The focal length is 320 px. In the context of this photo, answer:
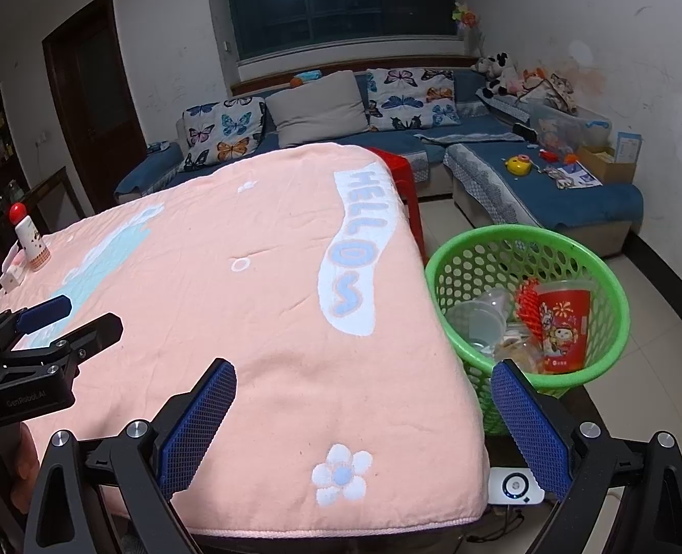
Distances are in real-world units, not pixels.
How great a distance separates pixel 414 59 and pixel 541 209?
5.873ft

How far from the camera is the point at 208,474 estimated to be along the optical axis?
19.6cm

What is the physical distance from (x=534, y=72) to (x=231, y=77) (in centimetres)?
224.4

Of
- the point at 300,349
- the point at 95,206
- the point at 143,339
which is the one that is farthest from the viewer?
the point at 95,206

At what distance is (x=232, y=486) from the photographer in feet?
0.619

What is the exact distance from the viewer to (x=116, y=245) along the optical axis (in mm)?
528

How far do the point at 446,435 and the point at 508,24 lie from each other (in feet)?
8.413

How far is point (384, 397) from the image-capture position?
0.758 ft

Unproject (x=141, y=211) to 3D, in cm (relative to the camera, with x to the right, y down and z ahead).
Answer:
(-47.0, -15.1, 62.7)

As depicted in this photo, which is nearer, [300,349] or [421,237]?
[300,349]

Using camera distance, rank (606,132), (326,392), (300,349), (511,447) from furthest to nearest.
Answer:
(606,132) > (511,447) > (300,349) > (326,392)

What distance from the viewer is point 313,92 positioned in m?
1.799

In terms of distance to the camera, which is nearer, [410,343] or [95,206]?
[410,343]

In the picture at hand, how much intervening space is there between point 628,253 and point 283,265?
167.6cm

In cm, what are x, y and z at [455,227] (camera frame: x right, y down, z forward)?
(57.1, -24.8, 150.6)

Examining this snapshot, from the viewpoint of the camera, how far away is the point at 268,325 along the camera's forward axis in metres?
0.306

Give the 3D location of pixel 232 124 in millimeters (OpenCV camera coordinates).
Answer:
(-720, -981, 1806)

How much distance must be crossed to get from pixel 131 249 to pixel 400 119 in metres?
1.780

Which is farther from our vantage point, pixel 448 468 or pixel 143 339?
pixel 143 339

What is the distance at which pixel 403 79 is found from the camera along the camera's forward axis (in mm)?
1776

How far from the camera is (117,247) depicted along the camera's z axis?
0.523 metres

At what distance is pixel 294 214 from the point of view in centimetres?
46.9

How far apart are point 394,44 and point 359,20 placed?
412mm
